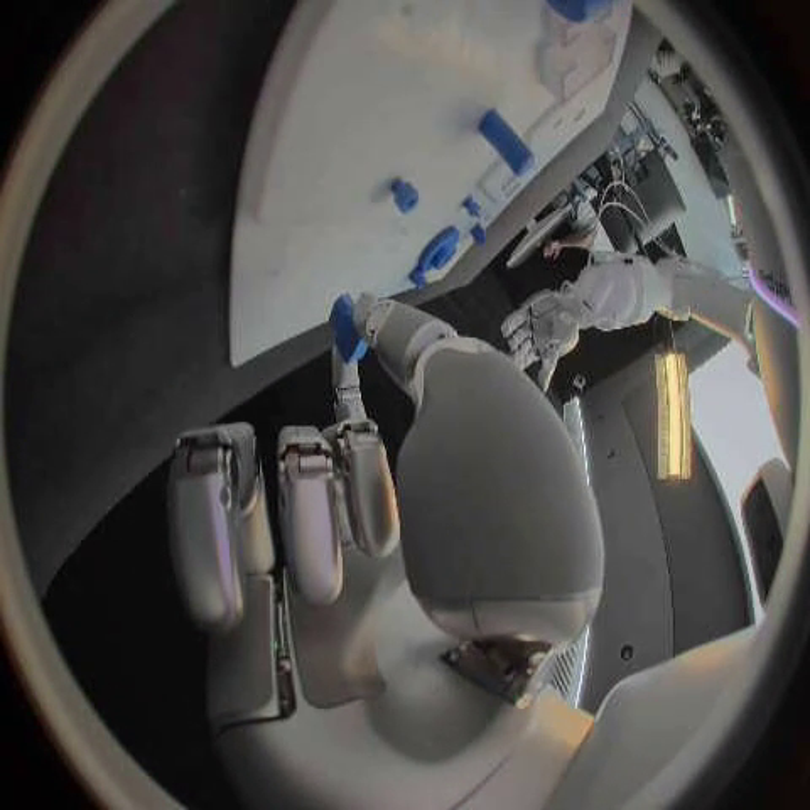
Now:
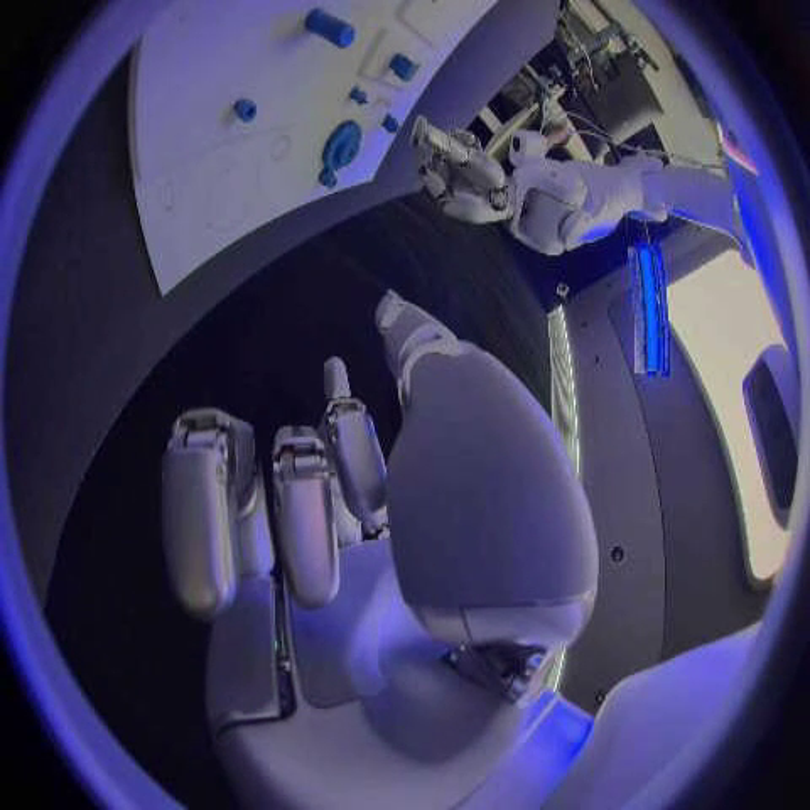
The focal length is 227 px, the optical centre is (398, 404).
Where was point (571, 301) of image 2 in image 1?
[587, 392]
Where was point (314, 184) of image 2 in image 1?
[403, 279]
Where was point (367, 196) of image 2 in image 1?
[430, 292]
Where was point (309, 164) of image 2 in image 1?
[409, 261]
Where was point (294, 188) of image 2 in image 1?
[389, 281]
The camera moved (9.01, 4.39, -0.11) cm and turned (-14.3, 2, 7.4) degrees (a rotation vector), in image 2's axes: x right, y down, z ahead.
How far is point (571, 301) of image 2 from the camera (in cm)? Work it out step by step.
Same point in image 1: (587, 392)
Lens distortion: too large to triangulate
Depth ≈ 229.2 cm
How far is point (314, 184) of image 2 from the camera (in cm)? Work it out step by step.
Same point in image 1: (403, 279)
Lens distortion: too large to triangulate
Depth ≈ 24.1 cm
